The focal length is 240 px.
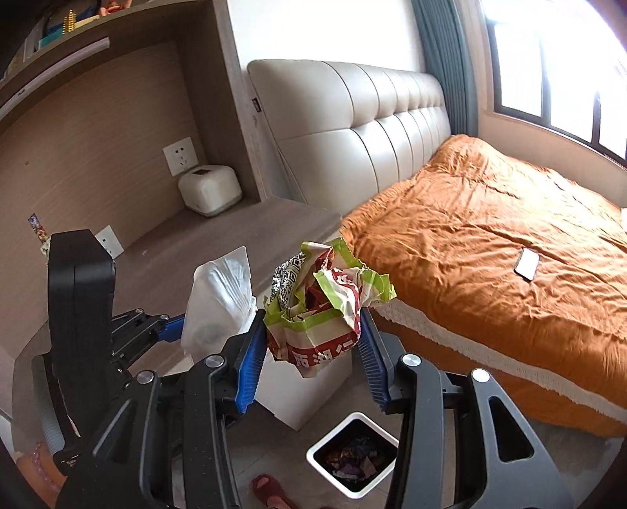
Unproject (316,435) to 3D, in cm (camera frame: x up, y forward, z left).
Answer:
(-69.4, 74.8, -1.7)

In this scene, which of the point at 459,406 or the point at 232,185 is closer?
the point at 459,406

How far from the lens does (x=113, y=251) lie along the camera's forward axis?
46.4 centimetres

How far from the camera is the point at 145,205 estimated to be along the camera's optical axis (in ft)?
1.657

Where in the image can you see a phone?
[527, 263]

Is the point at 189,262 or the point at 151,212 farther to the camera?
the point at 151,212

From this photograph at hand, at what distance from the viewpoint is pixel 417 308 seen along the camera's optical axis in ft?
2.073

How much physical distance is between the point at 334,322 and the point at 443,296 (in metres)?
0.611

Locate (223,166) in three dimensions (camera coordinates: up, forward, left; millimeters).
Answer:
(208, 500, 205)

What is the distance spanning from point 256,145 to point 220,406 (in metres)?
0.494

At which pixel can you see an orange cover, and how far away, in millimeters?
(489,234), 702 millimeters

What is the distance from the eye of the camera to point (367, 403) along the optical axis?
0.822 metres

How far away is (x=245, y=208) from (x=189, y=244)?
0.149m

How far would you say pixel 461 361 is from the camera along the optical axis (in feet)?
1.977

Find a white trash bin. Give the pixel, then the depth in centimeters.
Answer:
[326, 439], 51.9 centimeters

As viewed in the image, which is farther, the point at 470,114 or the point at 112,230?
the point at 470,114

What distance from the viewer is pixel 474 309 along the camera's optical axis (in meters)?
0.531

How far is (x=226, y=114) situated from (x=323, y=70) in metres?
0.422

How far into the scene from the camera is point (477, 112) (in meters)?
1.422

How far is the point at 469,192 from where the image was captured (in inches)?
36.74
